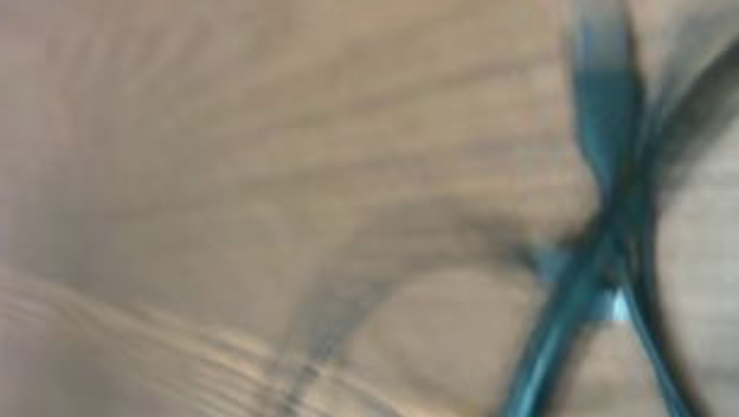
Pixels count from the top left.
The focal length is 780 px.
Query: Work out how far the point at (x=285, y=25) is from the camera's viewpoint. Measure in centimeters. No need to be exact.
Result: I'd say 28 centimeters.
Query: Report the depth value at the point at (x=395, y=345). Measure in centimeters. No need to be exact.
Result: Depth: 25 centimeters.
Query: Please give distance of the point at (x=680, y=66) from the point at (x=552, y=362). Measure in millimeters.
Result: Best guess: 84 millimeters.
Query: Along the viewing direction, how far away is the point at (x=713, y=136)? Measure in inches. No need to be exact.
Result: It's about 7 inches away.
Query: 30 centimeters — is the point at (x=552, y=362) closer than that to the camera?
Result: Yes
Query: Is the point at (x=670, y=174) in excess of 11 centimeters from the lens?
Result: Yes
